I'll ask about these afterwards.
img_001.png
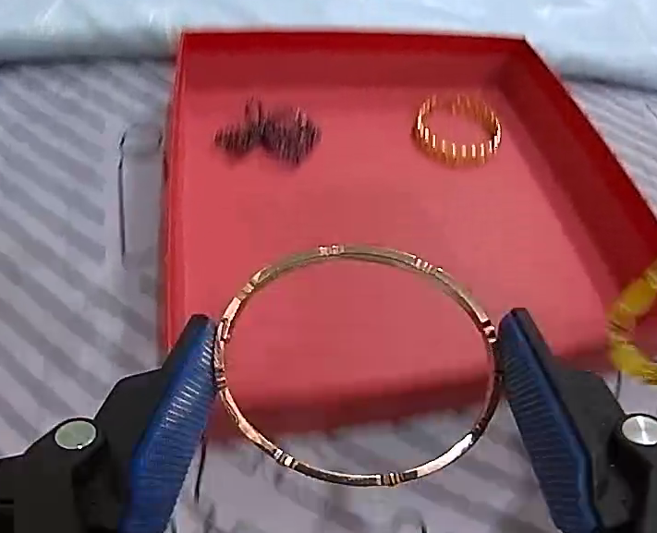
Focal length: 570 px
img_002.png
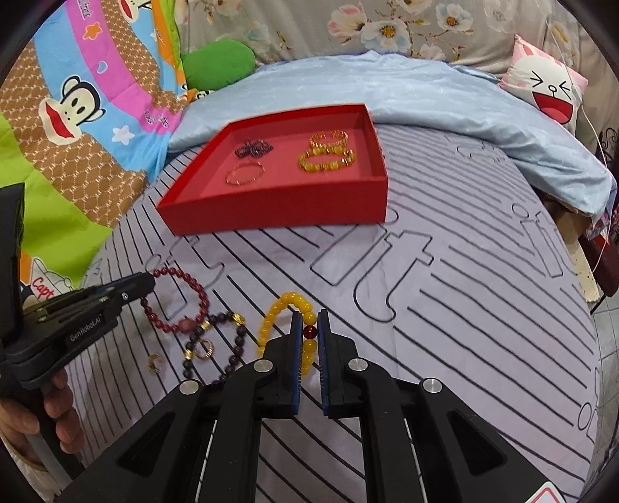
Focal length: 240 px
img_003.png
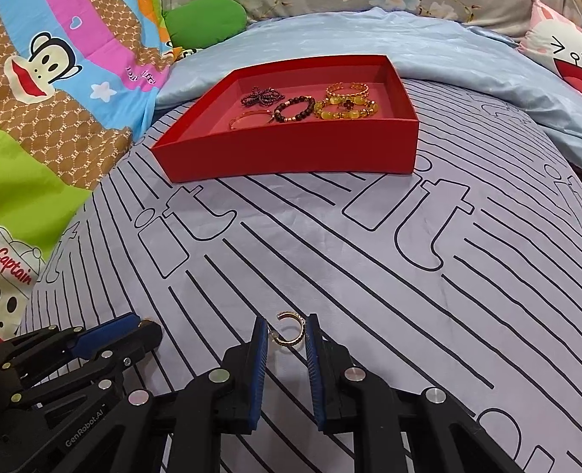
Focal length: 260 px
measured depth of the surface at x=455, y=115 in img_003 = 25.4 centimetres
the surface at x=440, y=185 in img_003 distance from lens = 18.8 centimetres
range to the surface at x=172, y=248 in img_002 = 24.9 centimetres
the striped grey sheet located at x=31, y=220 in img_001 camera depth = 27.9 centimetres
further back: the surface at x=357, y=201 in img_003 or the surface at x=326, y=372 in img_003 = the surface at x=357, y=201 in img_003
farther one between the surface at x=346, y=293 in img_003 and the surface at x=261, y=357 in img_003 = the surface at x=346, y=293 in img_003
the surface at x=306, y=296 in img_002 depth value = 18.5 centimetres
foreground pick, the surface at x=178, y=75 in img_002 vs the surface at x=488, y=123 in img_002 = the surface at x=488, y=123 in img_002
